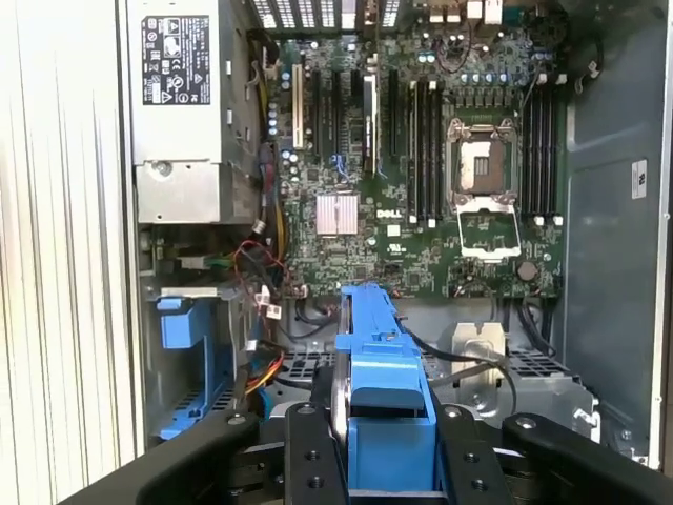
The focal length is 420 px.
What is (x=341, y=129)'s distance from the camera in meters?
0.449

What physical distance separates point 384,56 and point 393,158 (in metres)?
0.110

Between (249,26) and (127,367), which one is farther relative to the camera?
(249,26)

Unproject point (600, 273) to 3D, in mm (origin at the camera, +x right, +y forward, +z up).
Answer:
(255, 396, -14)

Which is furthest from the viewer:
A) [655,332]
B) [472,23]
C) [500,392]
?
[472,23]

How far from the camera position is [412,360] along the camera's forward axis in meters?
0.112

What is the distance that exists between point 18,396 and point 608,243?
2.212 ft

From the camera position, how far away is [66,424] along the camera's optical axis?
500 millimetres

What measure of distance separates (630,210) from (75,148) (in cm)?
57.7

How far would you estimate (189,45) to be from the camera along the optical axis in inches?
11.90

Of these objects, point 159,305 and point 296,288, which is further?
point 296,288

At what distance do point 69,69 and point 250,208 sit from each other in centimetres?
28.2

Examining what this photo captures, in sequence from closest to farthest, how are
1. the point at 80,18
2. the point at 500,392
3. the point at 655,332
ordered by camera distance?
the point at 655,332, the point at 500,392, the point at 80,18

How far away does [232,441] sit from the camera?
0.100m

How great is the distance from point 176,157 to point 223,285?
0.363 ft

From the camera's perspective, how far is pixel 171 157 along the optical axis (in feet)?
1.011

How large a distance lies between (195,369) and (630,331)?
405 mm

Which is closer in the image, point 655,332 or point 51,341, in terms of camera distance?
point 655,332

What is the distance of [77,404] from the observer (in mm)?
498

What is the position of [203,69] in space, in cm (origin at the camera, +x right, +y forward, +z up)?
(-9.7, 30.4, 13.8)

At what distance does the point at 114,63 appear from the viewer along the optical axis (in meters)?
0.302

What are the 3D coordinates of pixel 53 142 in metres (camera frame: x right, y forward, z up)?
(-0.329, 0.479, 0.135)

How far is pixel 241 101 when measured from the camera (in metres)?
0.371
